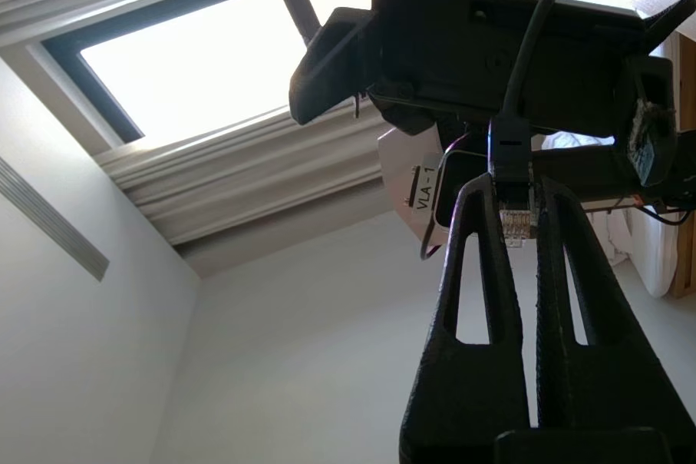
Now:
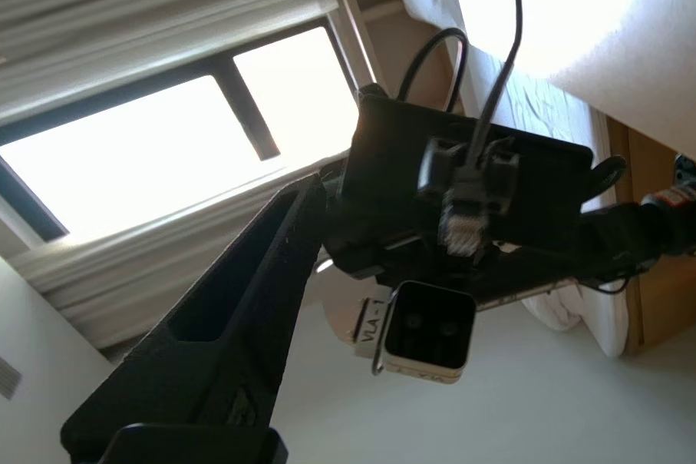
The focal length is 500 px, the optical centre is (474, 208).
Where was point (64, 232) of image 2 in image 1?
[140, 134]
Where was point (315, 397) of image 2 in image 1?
[365, 306]
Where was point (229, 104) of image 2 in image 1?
[292, 17]
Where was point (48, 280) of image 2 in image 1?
[128, 178]
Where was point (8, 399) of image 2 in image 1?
[99, 281]
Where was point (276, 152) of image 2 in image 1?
hidden
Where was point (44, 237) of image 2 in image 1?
[123, 138]
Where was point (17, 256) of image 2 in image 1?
[101, 155]
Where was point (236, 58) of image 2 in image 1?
out of view
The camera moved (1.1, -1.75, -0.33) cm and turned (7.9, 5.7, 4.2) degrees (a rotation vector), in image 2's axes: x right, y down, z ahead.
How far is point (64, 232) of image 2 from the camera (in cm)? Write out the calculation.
Match in image 1: (140, 134)
Lens distortion: small
With the camera's turn undone = (140, 134) rotated by (-7.9, -5.7, -4.2) degrees = (63, 229)
Disparity in y = 229 − 232 = -3 px, too small to triangulate
Depth ≈ 226.0 cm
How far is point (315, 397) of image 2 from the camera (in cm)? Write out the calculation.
Match in image 1: (365, 306)
Lens distortion: small
With the camera's turn undone = (365, 306) rotated by (-7.9, -5.7, -4.2) degrees = (317, 394)
Disparity in y = 394 − 397 = -3 px, too small to triangulate
Depth ≈ 213.2 cm
